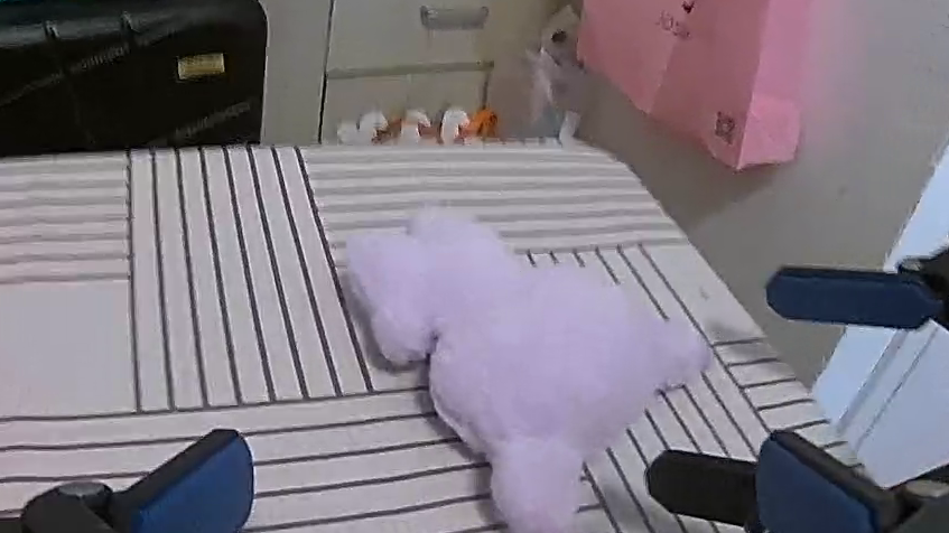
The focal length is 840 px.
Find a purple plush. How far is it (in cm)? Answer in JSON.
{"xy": [542, 359], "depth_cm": 22.6}
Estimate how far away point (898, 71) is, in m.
0.677
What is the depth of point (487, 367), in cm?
22.6
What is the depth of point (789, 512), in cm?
12.1
